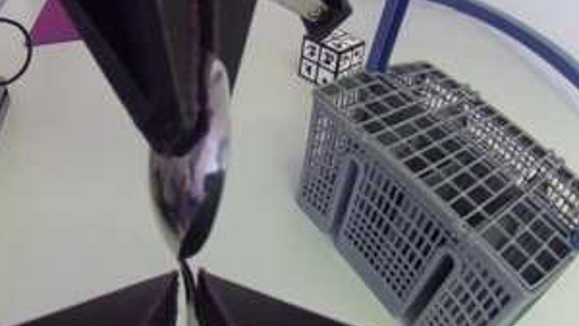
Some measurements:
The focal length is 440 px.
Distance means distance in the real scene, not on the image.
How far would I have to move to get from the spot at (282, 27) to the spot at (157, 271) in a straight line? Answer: 49.8 centimetres
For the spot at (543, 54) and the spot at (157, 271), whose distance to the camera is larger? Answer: the spot at (157, 271)
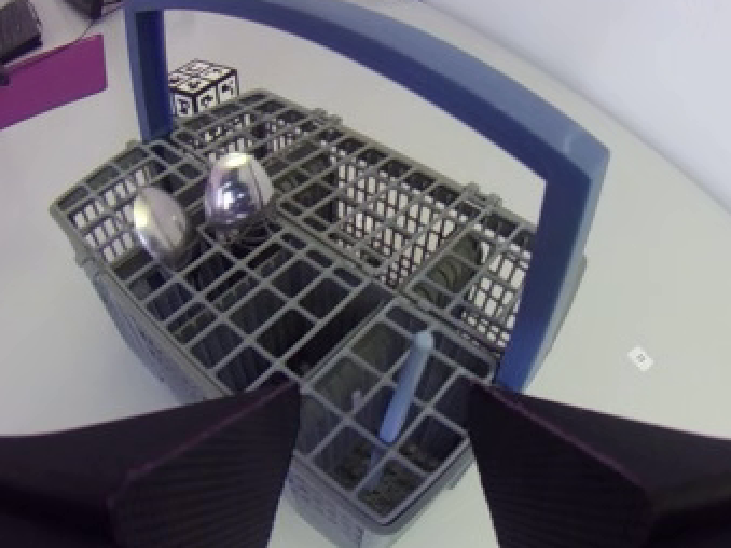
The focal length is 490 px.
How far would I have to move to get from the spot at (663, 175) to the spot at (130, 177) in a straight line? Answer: 50.8 centimetres
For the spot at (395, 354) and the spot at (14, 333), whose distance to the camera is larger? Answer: the spot at (14, 333)
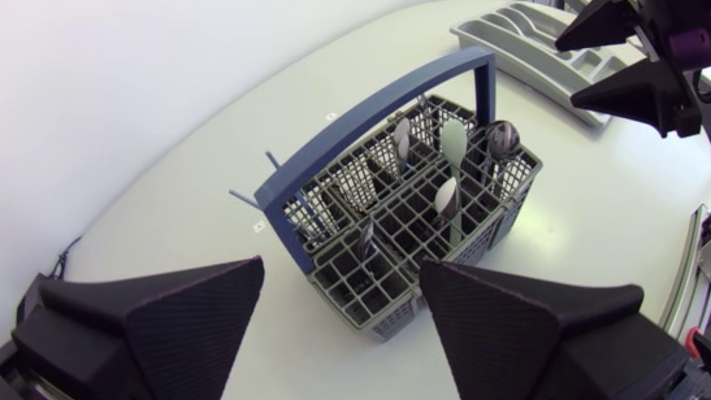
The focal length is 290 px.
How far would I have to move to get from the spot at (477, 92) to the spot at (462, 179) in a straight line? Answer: 8.0 centimetres
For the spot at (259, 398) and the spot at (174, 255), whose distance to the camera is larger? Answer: the spot at (174, 255)
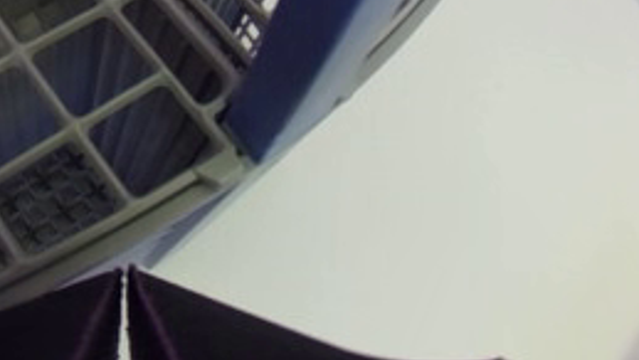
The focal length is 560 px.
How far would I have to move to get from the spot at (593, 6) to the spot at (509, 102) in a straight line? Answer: 18.2 centimetres
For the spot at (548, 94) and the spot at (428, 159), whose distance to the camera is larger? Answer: the spot at (548, 94)
